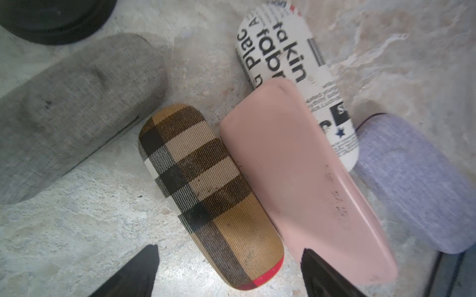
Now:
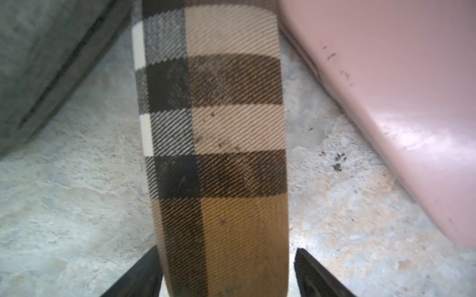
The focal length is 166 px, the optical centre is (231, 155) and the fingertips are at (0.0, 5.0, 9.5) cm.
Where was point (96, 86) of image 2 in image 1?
[111, 152]
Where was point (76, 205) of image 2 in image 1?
[78, 226]
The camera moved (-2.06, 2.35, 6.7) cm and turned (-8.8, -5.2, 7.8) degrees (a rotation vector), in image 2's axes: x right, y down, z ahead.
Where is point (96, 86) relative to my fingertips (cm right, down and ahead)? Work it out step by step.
Match in image 1: (111, 152)
Lens distortion: small
Without the rotation = (111, 152) rotated by (8.8, 5.2, -7.8) degrees = (131, 142)
Shift in y = 142 - 86 = 56 px
Pixels from centre = 142 - 155 = -13 px
Depth = (focal length * move down - pixels from centre * move ahead) / shift = (166 * 2.35 - (-13) * 6.7) / 56 = (390.1 - (-87.1)) / 56 = 477.2 / 56 = 8.5 cm
Right of the camera = (x - centre x) * depth / focal length = (96 - 231) * 8.5 / 166 = -6.9 cm
Down from the camera = (y - centre y) * depth / focal length = (86 - 155) * 8.5 / 166 = -3.5 cm
Offset = (right, down, depth) - fingertips = (-6.9, -3.5, 8.5) - (0.0, 5.0, 9.5) = (-6.9, -8.5, -1.0) cm
Between the fingers? no
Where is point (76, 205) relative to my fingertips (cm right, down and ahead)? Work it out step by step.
Match in image 1: (78, 226)
Lens distortion: small
Without the rotation = (78, 226) rotated by (8.8, 5.2, -7.8) degrees = (119, 210)
Shift in x = 119 - 76 = 43 px
Pixels from centre = 119 - 231 = -112 px
Depth = (focal length * move right - pixels from centre * move ahead) / shift = (166 * (-2.06) - (-112) * 6.7) / 43 = (-341.96 - (-750.4)) / 43 = 408.44 / 43 = 9.5 cm
Right of the camera ~ -8.9 cm
Down from the camera ~ 2.6 cm
Offset = (right, down, depth) - fingertips = (-8.9, 2.6, 9.5) - (0.0, 5.0, 9.5) = (-8.9, -2.4, 0.0) cm
Between the fingers? no
